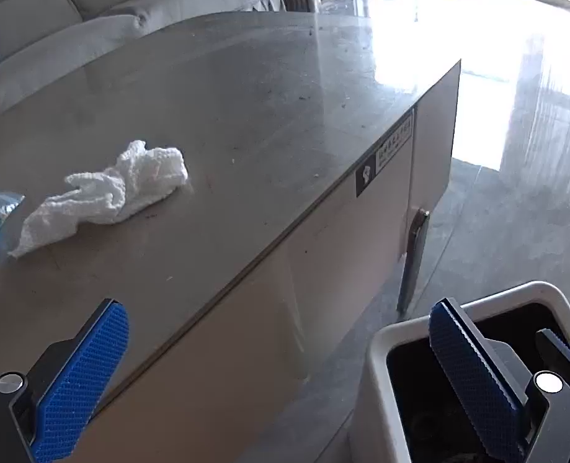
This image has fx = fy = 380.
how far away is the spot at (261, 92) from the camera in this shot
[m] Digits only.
0.392
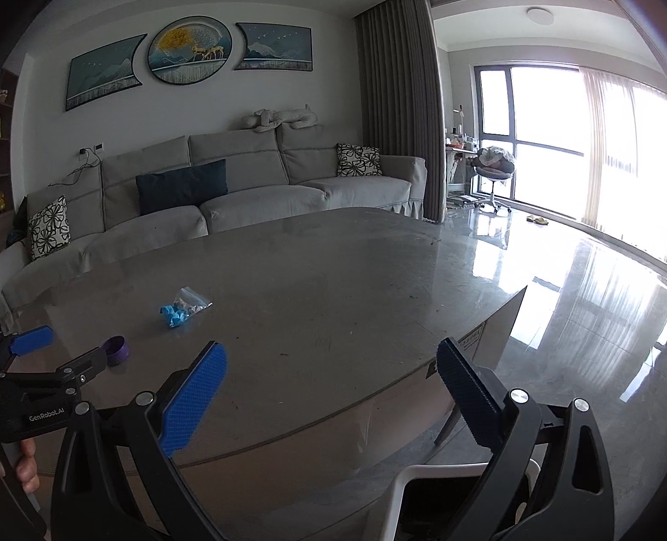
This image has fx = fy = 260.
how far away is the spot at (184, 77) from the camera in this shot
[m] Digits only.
1.433
